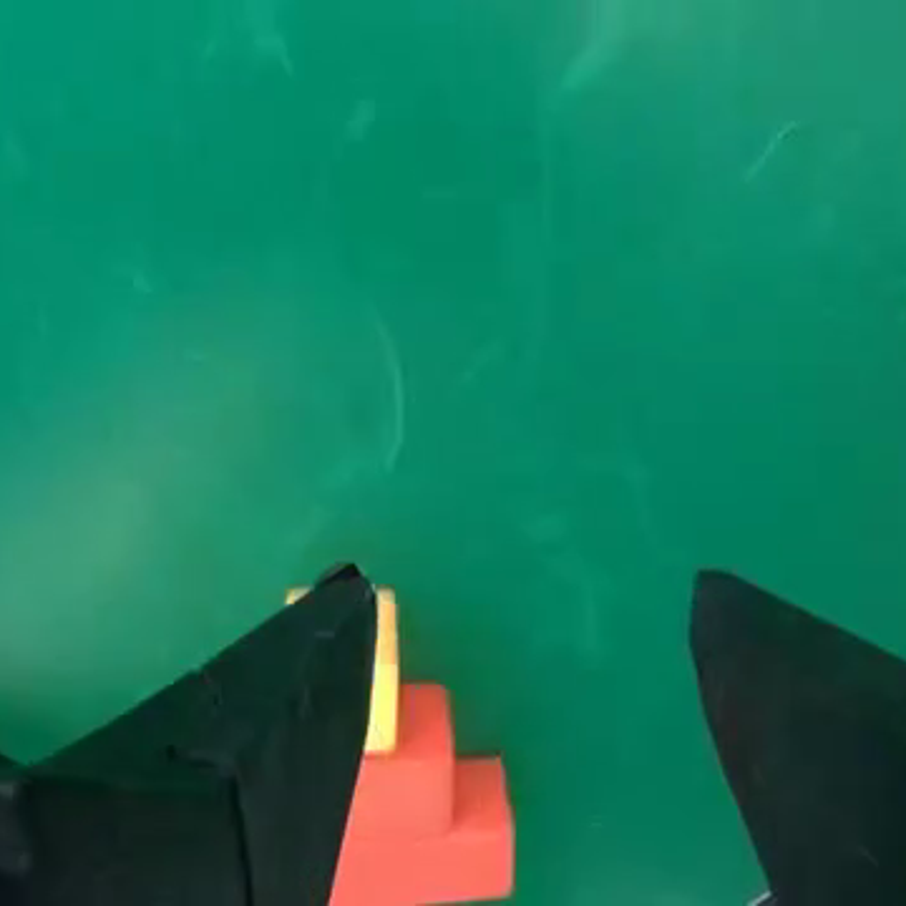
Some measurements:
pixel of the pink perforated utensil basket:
No pink perforated utensil basket visible.
red block (x, y):
(419, 819)
